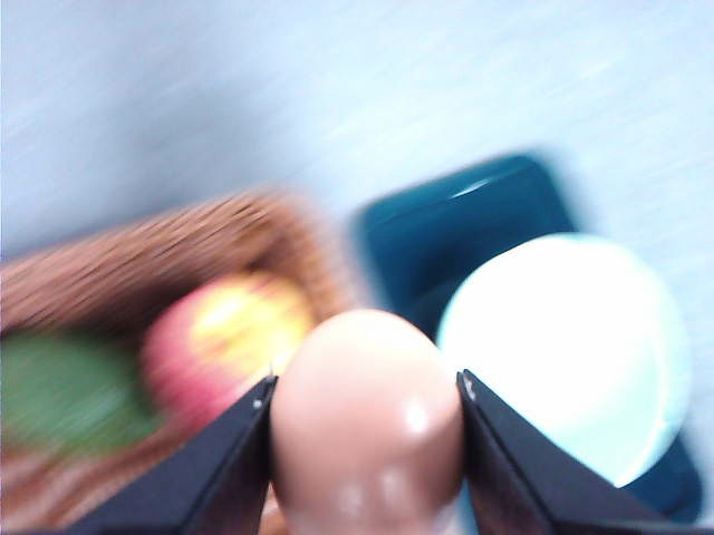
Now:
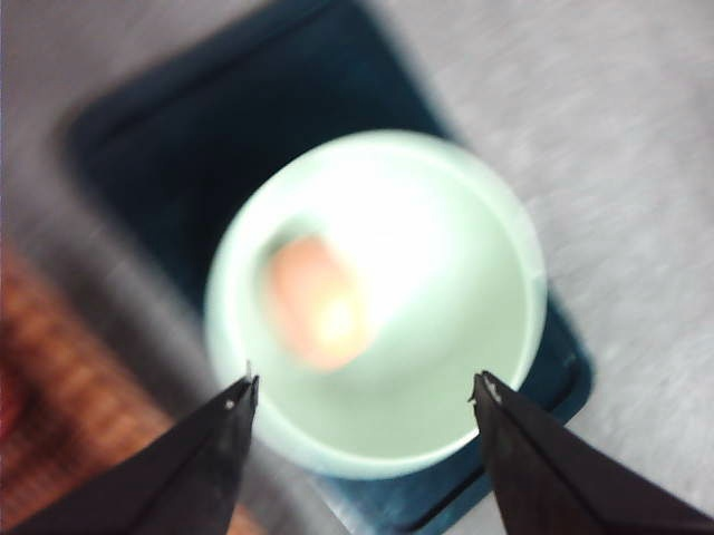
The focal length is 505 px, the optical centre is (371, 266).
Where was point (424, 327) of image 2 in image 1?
[573, 402]
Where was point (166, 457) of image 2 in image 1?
on the gripper
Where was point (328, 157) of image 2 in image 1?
[532, 250]
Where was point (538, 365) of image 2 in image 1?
[663, 467]
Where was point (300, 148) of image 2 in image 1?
[490, 255]
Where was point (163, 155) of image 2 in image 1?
[403, 242]
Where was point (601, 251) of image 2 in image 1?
out of view
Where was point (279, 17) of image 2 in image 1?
[488, 172]
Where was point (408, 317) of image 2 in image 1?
[560, 393]
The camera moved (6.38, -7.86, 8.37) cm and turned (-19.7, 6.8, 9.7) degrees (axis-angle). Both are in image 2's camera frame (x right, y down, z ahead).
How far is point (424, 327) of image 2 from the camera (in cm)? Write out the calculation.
In image 1: (573, 402)
Lens distortion: small
With the camera's turn undone = (573, 402) rotated by (19.7, -6.8, -9.7) degrees = (507, 195)
Parallax in y = 195 - 327 = -132 px
Pixels from centre = 195 - 266 = -71 px
Depth = (focal length * move down - pixels from centre * move ahead) / parallax = (505 * (-7.86) - (-71) * 8.37) / (-132) = (-3969.3 - (-594.27)) / (-132) = -3375.03 / (-132) = 25.6 cm
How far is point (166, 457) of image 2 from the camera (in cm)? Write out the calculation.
In image 1: it moves with the camera, so can't triangulate
Depth ~ 8.8 cm
